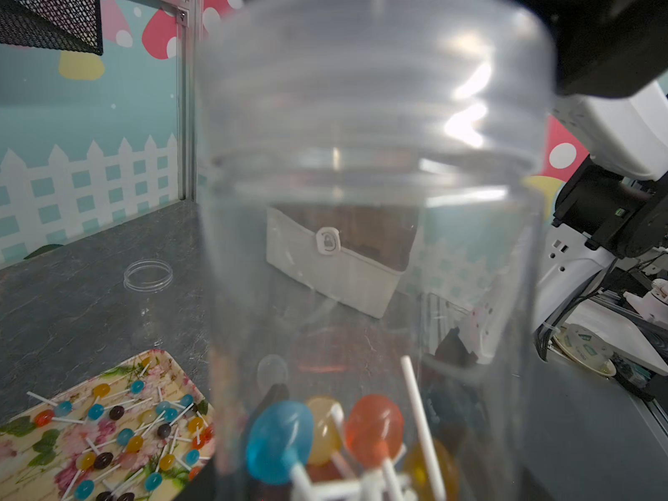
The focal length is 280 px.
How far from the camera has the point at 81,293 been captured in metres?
0.40

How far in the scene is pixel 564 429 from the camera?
35.4 centimetres

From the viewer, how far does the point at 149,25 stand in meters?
0.46

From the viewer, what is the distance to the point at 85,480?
27.2 centimetres

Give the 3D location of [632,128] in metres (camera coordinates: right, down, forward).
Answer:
(0.212, -0.081, 0.175)

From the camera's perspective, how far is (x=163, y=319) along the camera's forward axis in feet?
1.28

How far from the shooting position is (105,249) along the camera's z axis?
1.504 feet

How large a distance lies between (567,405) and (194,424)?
48.8cm

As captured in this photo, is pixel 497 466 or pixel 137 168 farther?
pixel 137 168

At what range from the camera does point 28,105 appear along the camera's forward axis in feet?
1.35

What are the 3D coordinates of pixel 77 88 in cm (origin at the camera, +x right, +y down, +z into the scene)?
(-36.5, -21.8, 43.4)

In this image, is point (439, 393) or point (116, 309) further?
point (116, 309)

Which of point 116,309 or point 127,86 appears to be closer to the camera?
point 116,309

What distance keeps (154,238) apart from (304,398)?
0.41 meters

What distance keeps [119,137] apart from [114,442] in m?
0.43

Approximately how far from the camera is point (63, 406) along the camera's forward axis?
1.012 ft

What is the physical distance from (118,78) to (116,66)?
0.02 meters

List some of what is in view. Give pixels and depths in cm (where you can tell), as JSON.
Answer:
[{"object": "jar", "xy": [373, 217]}, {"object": "candies", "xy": [134, 444], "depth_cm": 29.3}]
